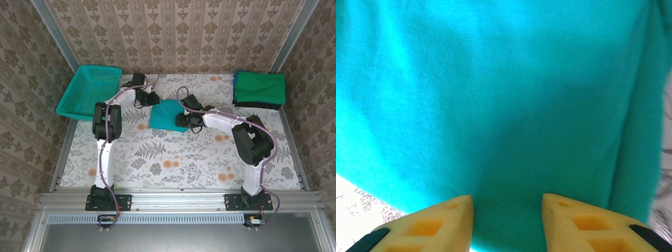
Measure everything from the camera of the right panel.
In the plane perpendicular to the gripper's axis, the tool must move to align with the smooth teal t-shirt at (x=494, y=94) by 0.007 m left and 0.040 m up.
